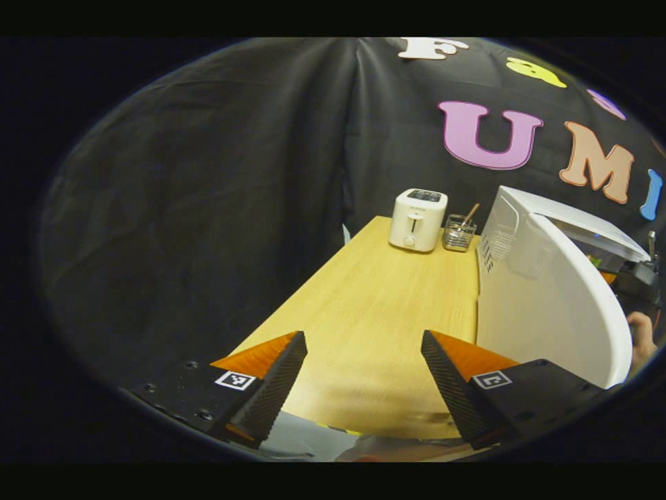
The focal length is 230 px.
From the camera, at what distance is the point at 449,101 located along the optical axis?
440mm

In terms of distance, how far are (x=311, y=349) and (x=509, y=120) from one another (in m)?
0.783

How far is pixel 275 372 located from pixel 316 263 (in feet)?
2.225

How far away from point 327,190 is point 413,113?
39.3cm

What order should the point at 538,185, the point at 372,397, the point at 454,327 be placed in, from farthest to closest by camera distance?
the point at 538,185
the point at 454,327
the point at 372,397

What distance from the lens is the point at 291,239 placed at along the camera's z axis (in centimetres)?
62.0

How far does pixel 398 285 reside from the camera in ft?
1.374

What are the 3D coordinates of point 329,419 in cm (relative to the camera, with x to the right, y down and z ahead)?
(-1.4, 22.9, 19.2)

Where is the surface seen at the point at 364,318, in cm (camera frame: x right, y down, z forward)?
(5.0, 12.8, 34.6)

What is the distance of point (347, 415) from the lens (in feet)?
0.644

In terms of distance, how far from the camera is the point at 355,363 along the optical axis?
0.886 feet

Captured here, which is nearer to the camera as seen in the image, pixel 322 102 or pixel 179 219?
pixel 179 219

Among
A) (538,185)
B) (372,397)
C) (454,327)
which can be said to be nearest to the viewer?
(372,397)

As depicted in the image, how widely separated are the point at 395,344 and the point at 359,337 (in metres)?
0.056

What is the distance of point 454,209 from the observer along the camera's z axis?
61.0 cm

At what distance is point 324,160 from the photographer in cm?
60.7

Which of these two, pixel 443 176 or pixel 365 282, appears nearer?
pixel 365 282

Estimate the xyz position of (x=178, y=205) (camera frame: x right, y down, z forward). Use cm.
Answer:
(-29.7, -9.4, 33.9)

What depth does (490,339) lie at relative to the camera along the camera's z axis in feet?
0.741

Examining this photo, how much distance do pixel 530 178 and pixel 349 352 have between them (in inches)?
27.17

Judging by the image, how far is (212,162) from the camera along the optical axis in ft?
1.201

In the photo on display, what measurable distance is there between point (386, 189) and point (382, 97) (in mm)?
356

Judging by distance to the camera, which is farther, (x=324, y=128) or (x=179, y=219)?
(x=324, y=128)
